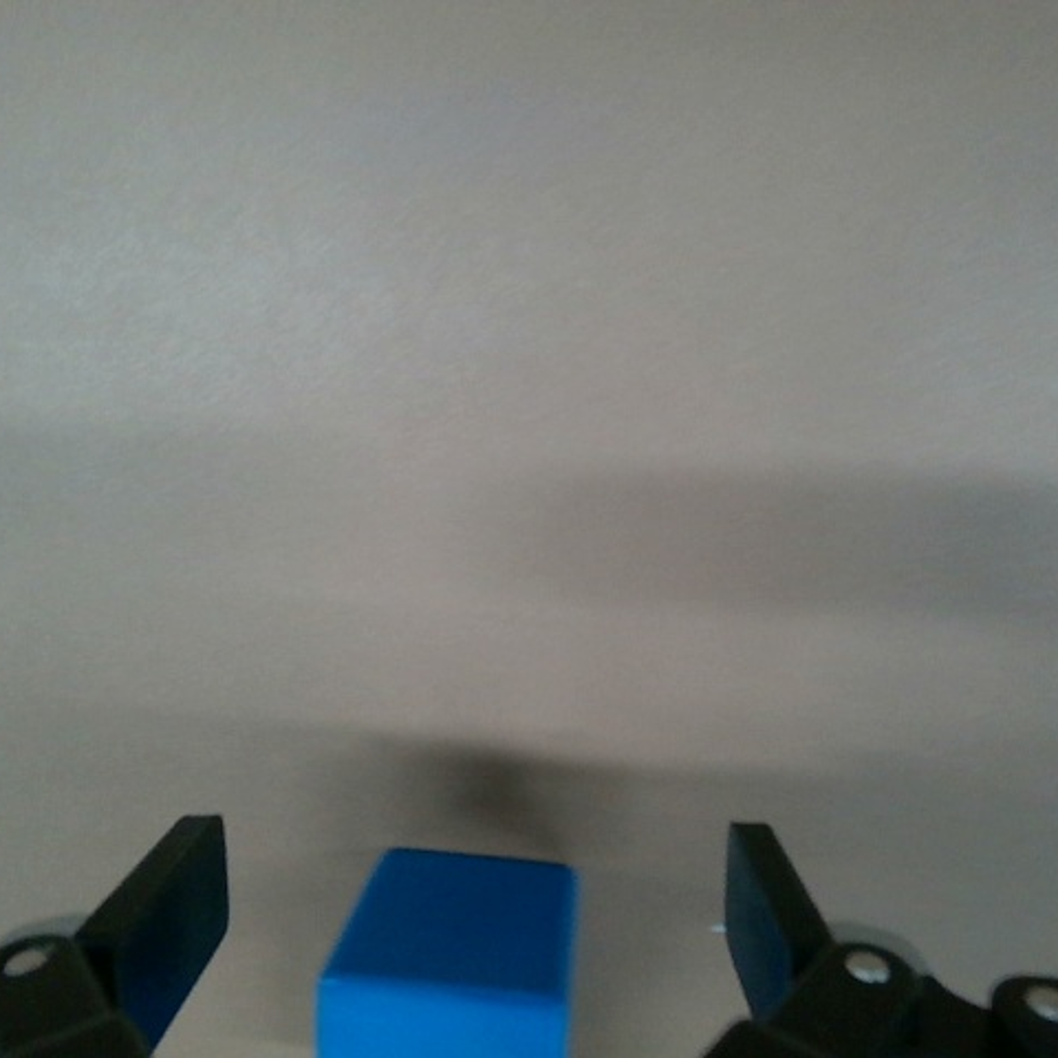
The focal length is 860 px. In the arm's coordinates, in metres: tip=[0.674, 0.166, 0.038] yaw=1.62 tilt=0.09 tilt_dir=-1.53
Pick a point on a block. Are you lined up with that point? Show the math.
Block: pixel (452, 951)
Going straight down, the gripper lands at: (509, 763)
Gap right in the picture ≈ -0.008 m
Gap up in the picture ≈ -0.027 m
Picture right, in the arm's axes = (cos(yaw), sin(yaw)) = (cos(1.62), sin(1.62)) = (-0.049, 0.999)
Picture up, in the arm's axes = (-sin(yaw), cos(yaw)) = (-0.999, -0.049)
Move = gap right * picture right + gap up * picture up = -0.008 * (-0.049, 0.999) + (-0.027) * (-0.999, -0.049) = (0.027, -0.007) m
Target = tip + move = (0.674, 0.166) + (0.027, -0.007) = (0.701, 0.159) m
Distance to move = sqrt(0.027^2 + (-0.007)^2) = 0.028 m
Lined up (within 0.02 m)? 0.028 >= 0.02, so no
